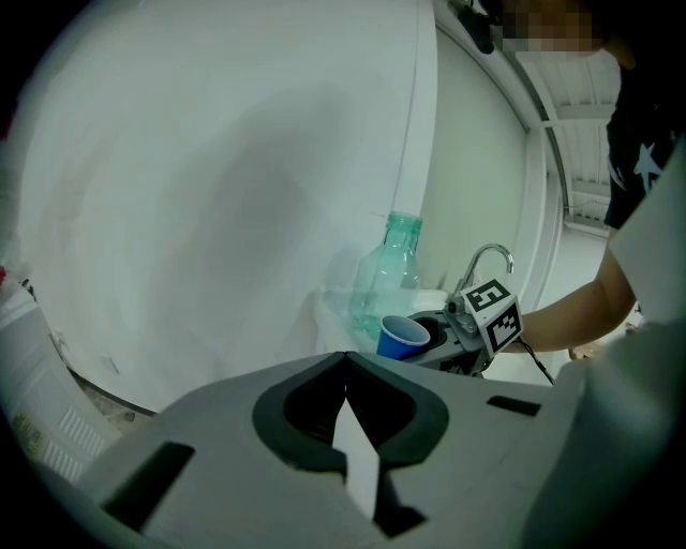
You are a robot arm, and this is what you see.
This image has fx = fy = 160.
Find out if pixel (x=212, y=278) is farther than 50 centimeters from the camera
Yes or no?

No.

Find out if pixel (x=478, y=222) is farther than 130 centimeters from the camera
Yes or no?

No.

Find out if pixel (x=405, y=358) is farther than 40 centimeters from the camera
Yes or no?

No.

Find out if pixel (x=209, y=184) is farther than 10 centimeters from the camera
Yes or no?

Yes.

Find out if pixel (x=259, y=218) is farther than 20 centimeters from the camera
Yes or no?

Yes.

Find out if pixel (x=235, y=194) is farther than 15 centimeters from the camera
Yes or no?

Yes.

